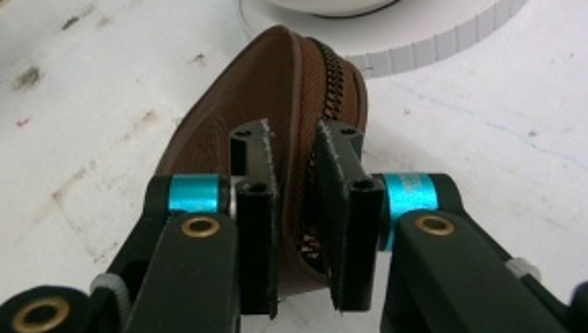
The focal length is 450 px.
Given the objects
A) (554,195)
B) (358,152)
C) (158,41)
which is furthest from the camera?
(158,41)

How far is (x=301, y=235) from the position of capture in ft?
0.376

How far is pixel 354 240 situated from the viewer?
8.9 centimetres

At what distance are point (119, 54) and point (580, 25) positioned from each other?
0.890 ft

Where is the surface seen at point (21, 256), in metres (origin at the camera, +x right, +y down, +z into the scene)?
(-0.143, 0.047, 0.219)

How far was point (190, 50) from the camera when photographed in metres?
0.285

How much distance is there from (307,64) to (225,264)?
0.275 feet

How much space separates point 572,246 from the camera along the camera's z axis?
15.1 centimetres

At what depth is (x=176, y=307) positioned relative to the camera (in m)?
0.056

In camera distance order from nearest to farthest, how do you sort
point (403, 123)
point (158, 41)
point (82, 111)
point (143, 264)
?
point (143, 264)
point (403, 123)
point (82, 111)
point (158, 41)

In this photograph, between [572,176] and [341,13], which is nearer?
[572,176]

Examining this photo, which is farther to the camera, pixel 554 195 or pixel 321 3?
pixel 321 3

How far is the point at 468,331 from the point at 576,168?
13.8cm

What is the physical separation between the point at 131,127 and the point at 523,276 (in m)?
0.229

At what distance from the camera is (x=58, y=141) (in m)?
0.270

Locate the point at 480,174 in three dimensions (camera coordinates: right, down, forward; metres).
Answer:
(0.071, 0.003, 0.175)

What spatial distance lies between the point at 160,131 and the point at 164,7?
13.4 cm

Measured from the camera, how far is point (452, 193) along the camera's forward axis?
93 mm

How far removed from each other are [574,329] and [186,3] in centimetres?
32.0

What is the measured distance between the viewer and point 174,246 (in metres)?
0.069

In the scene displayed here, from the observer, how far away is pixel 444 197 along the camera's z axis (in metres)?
0.092

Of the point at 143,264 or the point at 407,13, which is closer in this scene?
the point at 143,264

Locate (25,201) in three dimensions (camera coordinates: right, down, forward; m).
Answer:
(-0.156, 0.020, 0.245)
